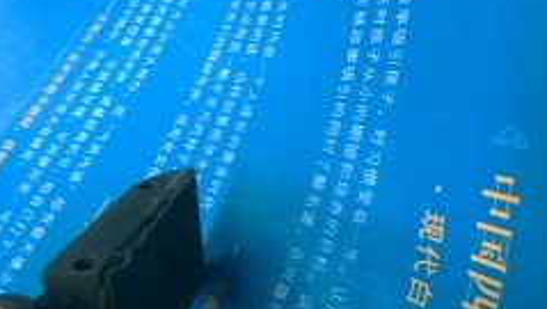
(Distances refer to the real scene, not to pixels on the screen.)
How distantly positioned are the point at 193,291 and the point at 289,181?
0.104ft

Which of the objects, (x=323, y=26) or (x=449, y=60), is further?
(x=323, y=26)

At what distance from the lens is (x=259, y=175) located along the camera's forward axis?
0.112 m

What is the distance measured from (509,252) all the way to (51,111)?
0.409 feet

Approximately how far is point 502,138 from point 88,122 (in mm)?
108

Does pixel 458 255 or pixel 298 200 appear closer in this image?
pixel 458 255

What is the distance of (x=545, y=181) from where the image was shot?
6.8 cm

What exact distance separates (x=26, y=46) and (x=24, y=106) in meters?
0.021

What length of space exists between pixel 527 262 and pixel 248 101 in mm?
73

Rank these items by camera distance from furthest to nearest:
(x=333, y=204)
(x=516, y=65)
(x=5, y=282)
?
1. (x=5, y=282)
2. (x=333, y=204)
3. (x=516, y=65)

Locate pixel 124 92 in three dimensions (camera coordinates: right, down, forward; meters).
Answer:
(-0.040, -0.017, 0.140)

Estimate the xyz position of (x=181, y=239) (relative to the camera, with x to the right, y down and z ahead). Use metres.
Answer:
(-0.015, 0.014, 0.085)

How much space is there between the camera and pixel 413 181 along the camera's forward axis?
0.296ft

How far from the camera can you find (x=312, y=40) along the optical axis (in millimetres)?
119

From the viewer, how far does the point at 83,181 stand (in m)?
0.132

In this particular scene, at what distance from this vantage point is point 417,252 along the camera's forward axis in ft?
0.280

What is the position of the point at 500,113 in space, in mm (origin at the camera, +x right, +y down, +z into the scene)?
(36, -7, 75)

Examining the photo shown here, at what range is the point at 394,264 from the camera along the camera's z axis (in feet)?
0.287

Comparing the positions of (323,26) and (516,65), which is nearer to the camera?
(516,65)

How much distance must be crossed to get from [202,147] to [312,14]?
1.65 inches

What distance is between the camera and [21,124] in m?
0.147

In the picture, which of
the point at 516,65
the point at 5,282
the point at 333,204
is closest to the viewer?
the point at 516,65

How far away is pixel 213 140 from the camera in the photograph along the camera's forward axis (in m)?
0.121
